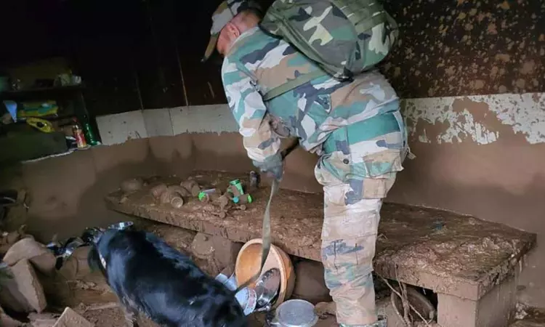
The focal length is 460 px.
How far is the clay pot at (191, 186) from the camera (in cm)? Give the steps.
Endpoints: (181, 181), (197, 195)
True size ≈ 16.1 cm
Size in pixels = √((197 − 181)² + (195 − 181)²) = 21 px
Depth = focal length × true size ÷ size in pixels = 460 × 16.1 ÷ 21 = 352.7 cm
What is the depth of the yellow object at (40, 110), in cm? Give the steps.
Endpoints: (17, 110), (59, 107)
True size ≈ 32.4 cm
Size in pixels = √((59 − 17)² + (110 − 107)²) = 42 px
Depth = focal length × true size ÷ size in pixels = 460 × 32.4 ÷ 42 = 354.9 cm
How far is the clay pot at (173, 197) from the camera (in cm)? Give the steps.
Endpoints: (161, 194), (184, 202)
True size ≈ 18.0 cm
Size in pixels = √((184 − 161)² + (202 − 194)²) = 24 px
Depth = focal length × true size ÷ size in pixels = 460 × 18.0 ÷ 24 = 345.0 cm
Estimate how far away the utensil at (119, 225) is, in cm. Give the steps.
Endpoints: (108, 227), (133, 224)
True size ≈ 20.1 cm
Size in pixels = √((133 − 108)² + (227 − 224)²) = 25 px
Depth = focal length × true size ÷ size in pixels = 460 × 20.1 ÷ 25 = 369.8 cm
